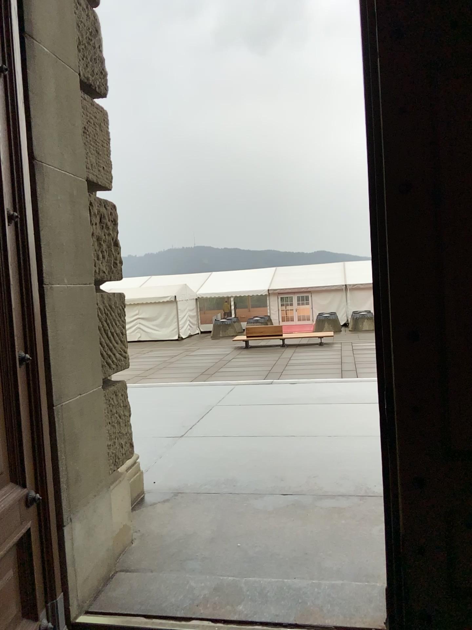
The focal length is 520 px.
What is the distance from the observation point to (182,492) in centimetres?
370

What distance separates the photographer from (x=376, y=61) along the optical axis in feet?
6.10

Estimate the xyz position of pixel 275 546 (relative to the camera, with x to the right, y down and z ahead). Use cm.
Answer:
(21, 125, 282)

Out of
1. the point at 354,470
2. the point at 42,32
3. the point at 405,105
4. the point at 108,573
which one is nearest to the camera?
the point at 405,105

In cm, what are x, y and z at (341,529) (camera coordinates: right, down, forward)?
(59, 122, 297)

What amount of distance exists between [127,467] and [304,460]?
1.50 metres

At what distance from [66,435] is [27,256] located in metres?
0.79

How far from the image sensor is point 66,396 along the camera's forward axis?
89.4 inches

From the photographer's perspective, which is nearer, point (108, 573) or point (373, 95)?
point (373, 95)

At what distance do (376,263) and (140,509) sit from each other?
237 centimetres

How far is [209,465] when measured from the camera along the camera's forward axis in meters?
4.16

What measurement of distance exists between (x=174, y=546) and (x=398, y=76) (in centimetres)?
252

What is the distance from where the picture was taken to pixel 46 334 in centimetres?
210

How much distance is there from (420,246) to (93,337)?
159 cm

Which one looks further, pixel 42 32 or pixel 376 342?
pixel 42 32

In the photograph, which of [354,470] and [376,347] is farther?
[354,470]

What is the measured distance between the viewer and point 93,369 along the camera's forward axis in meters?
2.56

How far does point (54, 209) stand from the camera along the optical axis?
2.24 meters

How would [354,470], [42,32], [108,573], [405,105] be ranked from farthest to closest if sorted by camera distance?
1. [354,470]
2. [108,573]
3. [42,32]
4. [405,105]

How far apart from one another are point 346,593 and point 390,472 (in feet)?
2.59

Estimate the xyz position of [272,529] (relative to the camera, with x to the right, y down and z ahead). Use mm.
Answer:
(207, 1246, 3029)

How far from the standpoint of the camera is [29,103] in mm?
2078

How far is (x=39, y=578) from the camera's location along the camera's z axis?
1.99m
